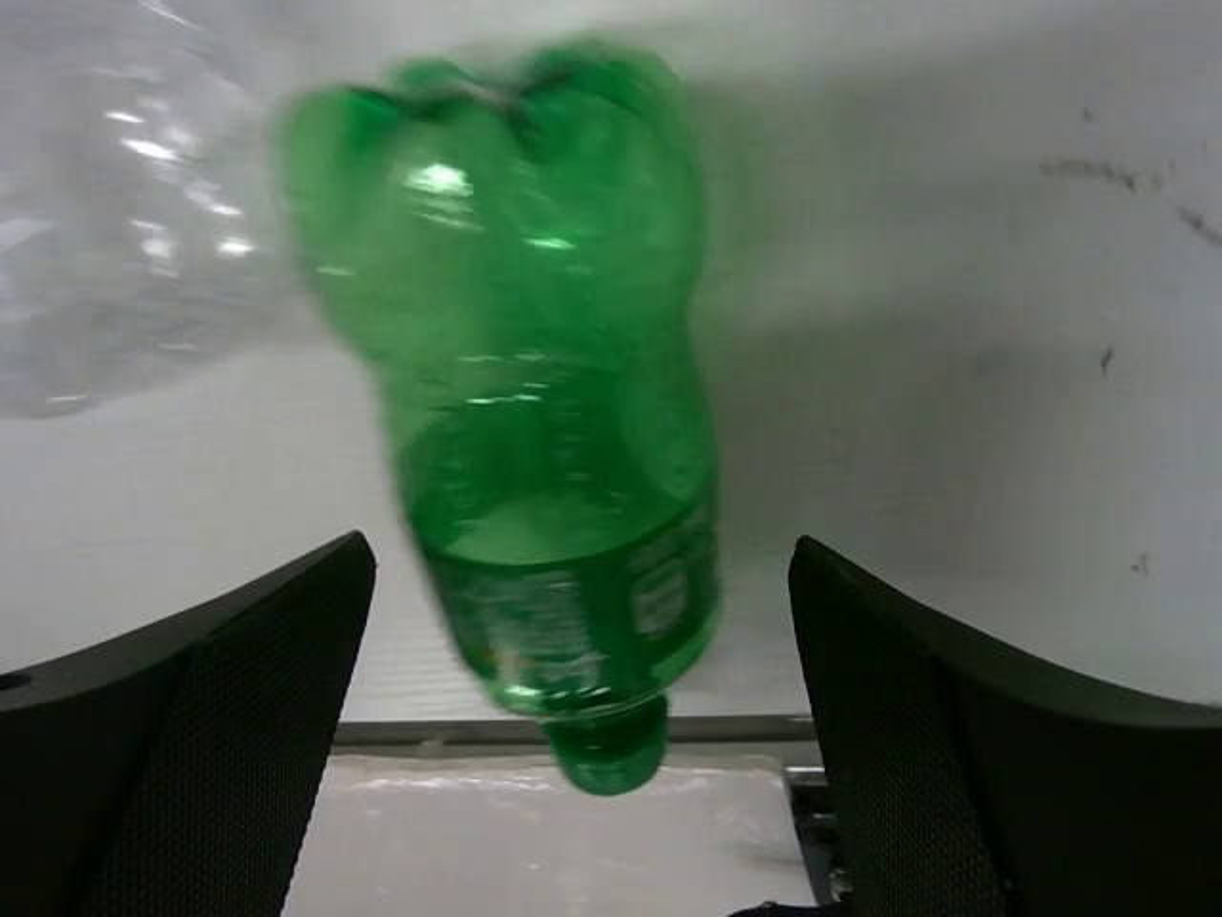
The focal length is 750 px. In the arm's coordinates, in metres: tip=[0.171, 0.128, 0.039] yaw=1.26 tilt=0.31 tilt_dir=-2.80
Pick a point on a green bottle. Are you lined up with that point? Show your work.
Green bottle: at (499, 234)
Spot straight below the gripper: (579, 553)
Offset right in the image ≈ -0.009 m
Offset up in the image ≈ 0.067 m
Image right, in the arm's axes = (cos(yaw), sin(yaw)) = (cos(1.26), sin(1.26)) = (0.306, 0.952)
Image up, in the arm's axes = (-sin(yaw), cos(yaw)) = (-0.952, 0.306)
Move = offset right × image right + offset up × image up = -0.009 × (0.306, 0.952) + 0.067 × (-0.952, 0.306) = (-0.067, 0.012) m
Goal = tip + move = (0.171, 0.128) + (-0.067, 0.012) = (0.104, 0.140) m
Distance to move = √((-0.067)² + 0.012²) = 0.068 m
Lined up (within 0.02 m)? 0.068 ≥ 0.02, so no
